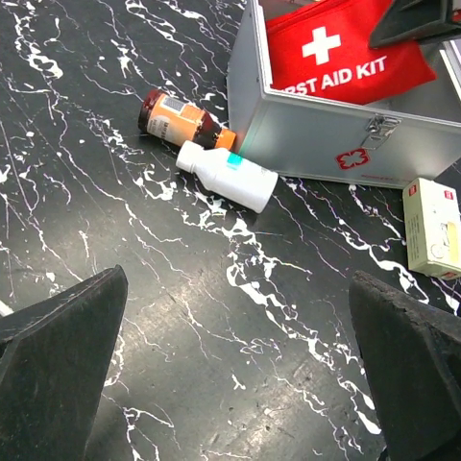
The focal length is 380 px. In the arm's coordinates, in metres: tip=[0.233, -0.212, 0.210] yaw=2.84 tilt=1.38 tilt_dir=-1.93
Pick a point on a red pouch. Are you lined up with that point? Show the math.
Red pouch: at (322, 58)
Where the gripper would land if lowered straight down: (170, 362)
Error right in the picture ~ 0.102 m
Error up in the picture ~ 0.265 m
Picture right, in the arm's axes = (cos(yaw), sin(yaw)) = (cos(2.84), sin(2.84)) = (-0.955, 0.297)
Picture up, in the arm's axes = (-sin(yaw), cos(yaw)) = (-0.297, -0.955)
Move = error right * picture right + error up * picture up = 0.102 * (-0.955, 0.297) + 0.265 * (-0.297, -0.955) = (-0.176, -0.223) m
Goal = tip + move = (0.233, -0.212) + (-0.176, -0.223) = (0.057, -0.435) m
Length of the move = sqrt((-0.176)**2 + (-0.223)**2) = 0.284 m
Lined up (within 0.02 m)? 0.284 >= 0.02, so no
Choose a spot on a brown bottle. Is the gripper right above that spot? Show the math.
Brown bottle: at (168, 119)
Where the gripper would land if lowered straight down: (170, 362)
Error right in the picture ~ -0.030 m
Error up in the picture ~ 0.226 m
Picture right, in the arm's axes = (cos(yaw), sin(yaw)) = (cos(2.84), sin(2.84)) = (-0.955, 0.297)
Picture up, in the arm's axes = (-sin(yaw), cos(yaw)) = (-0.297, -0.955)
Move = error right * picture right + error up * picture up = -0.030 * (-0.955, 0.297) + 0.226 * (-0.297, -0.955) = (-0.038, -0.225) m
Goal = tip + move = (0.233, -0.212) + (-0.038, -0.225) = (0.195, -0.437) m
Length of the move = sqrt((-0.038)**2 + (-0.225)**2) = 0.228 m
Lined up (within 0.02 m)? 0.228 >= 0.02, so no
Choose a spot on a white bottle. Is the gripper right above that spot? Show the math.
White bottle: at (226, 173)
Where the gripper would land if lowered straight down: (170, 362)
Error right in the picture ~ 0.032 m
Error up in the picture ~ 0.171 m
Picture right, in the arm's axes = (cos(yaw), sin(yaw)) = (cos(2.84), sin(2.84)) = (-0.955, 0.297)
Picture up, in the arm's axes = (-sin(yaw), cos(yaw)) = (-0.297, -0.955)
Move = error right * picture right + error up * picture up = 0.032 * (-0.955, 0.297) + 0.171 * (-0.297, -0.955) = (-0.081, -0.154) m
Goal = tip + move = (0.233, -0.212) + (-0.081, -0.154) = (0.152, -0.366) m
Length of the move = sqrt((-0.081)**2 + (-0.154)**2) = 0.174 m
Lined up (within 0.02 m)? 0.174 >= 0.02, so no
